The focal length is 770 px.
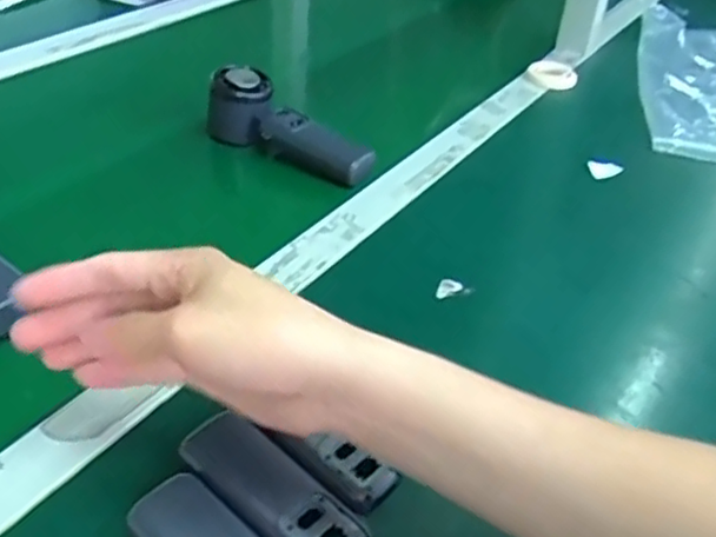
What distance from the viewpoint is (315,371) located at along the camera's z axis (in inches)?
12.93

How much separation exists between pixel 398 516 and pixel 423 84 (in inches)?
69.85

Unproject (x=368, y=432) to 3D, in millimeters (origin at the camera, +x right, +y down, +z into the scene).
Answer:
(4, 72, 337)

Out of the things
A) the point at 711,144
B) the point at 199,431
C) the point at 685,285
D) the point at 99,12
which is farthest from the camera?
the point at 99,12

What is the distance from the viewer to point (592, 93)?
0.842m

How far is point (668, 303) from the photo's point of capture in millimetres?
556

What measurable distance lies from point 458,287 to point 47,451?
0.289 metres

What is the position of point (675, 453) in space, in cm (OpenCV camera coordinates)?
(13.4, 7.8, 32.4)

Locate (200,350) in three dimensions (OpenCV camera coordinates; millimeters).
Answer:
(-66, 34, 326)

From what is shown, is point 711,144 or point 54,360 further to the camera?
point 711,144

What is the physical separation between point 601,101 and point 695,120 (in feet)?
0.319

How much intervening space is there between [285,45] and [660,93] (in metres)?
0.563

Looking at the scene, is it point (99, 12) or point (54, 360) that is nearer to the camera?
point (54, 360)

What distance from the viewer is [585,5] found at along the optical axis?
2.935 feet

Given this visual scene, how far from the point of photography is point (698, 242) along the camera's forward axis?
0.626 metres

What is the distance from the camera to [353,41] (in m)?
2.015

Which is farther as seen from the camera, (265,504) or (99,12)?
(99,12)

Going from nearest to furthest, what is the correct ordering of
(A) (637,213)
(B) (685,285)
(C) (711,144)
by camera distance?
(B) (685,285), (A) (637,213), (C) (711,144)

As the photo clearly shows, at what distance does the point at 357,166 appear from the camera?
647 mm

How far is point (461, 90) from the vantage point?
73.30 inches

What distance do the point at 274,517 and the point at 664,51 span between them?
30.66 inches

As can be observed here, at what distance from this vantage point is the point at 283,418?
1.128 ft

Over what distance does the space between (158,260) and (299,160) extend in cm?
32.8
